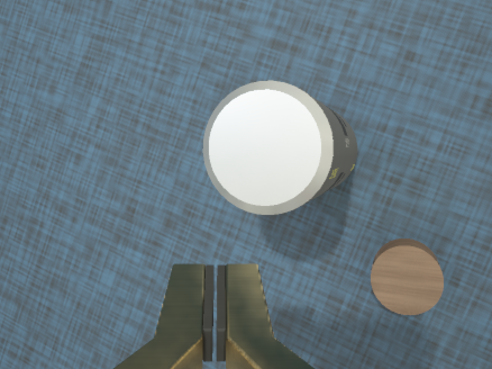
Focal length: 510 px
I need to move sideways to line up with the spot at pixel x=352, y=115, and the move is 3.3 inches to the right.
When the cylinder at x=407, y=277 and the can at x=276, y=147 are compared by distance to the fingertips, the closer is the can.
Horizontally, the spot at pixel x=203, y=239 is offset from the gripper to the left.
